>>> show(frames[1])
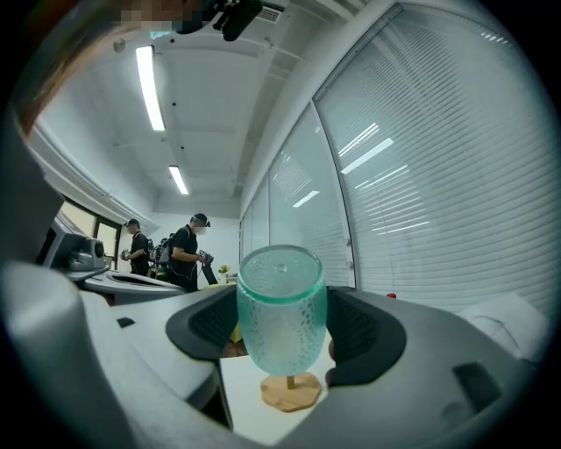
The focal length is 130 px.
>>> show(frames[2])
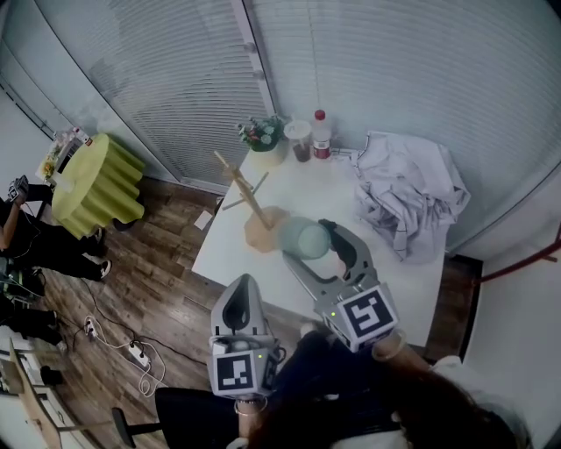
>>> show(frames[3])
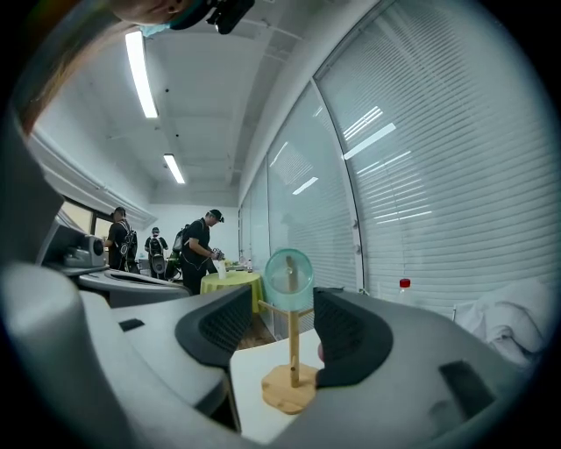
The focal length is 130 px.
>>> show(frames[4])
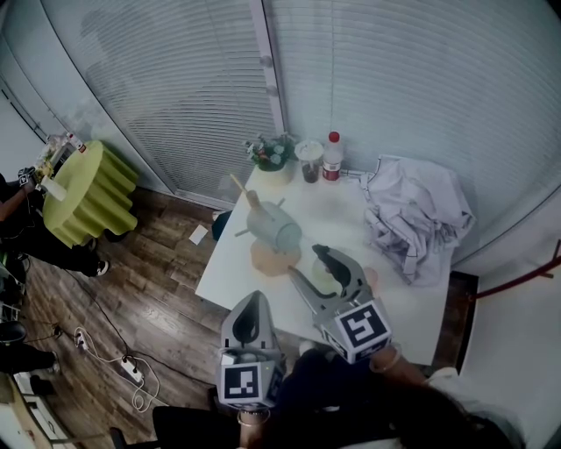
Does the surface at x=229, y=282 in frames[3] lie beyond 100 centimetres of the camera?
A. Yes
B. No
A
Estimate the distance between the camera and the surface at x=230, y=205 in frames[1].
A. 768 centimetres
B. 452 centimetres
B
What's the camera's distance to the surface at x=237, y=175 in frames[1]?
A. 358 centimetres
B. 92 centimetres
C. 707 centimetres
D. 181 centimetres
A
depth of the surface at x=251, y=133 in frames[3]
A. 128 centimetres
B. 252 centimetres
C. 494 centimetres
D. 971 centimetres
B
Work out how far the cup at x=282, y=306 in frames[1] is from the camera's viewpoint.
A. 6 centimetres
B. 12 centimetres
A
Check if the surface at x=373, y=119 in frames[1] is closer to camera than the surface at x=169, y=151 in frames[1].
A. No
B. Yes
B
